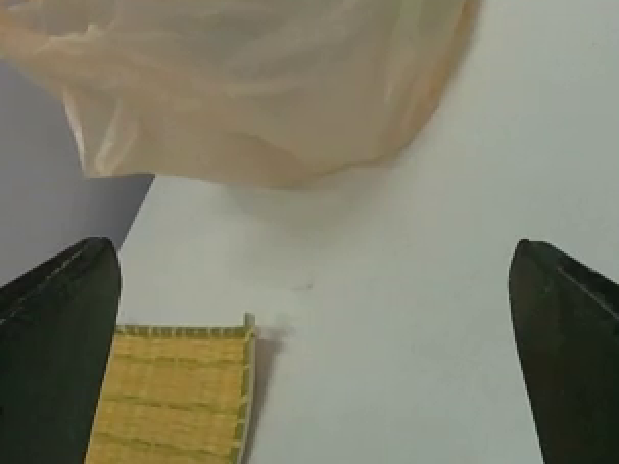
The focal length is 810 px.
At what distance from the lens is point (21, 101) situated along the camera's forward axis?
2.636 ft

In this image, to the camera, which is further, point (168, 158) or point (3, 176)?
point (3, 176)

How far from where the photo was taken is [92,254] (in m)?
0.14

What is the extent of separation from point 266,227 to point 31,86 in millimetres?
307

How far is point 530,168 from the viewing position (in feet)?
1.77

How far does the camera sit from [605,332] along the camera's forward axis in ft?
0.33

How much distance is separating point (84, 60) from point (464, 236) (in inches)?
10.86

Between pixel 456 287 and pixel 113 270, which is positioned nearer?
pixel 113 270

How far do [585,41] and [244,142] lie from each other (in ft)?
0.84

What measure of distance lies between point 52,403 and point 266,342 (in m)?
0.52

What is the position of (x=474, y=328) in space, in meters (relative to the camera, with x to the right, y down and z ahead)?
(0.104, 0.059, 0.515)

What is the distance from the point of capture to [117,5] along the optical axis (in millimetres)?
517

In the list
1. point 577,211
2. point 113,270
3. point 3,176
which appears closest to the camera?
point 113,270

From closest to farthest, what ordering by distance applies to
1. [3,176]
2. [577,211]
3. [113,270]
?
[113,270] → [577,211] → [3,176]

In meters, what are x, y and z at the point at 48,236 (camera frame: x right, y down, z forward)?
(-0.272, 0.003, 0.842)

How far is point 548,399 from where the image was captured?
0.414 feet

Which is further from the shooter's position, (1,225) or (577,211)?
(1,225)

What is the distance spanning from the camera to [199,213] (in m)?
0.77

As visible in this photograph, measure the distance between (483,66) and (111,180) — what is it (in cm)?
45.0

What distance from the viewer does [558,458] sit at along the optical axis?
122 mm

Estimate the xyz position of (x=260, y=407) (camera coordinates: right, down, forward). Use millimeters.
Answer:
(-36, 127, 607)

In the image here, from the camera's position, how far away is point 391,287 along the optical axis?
575 mm

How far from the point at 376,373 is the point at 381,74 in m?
0.22
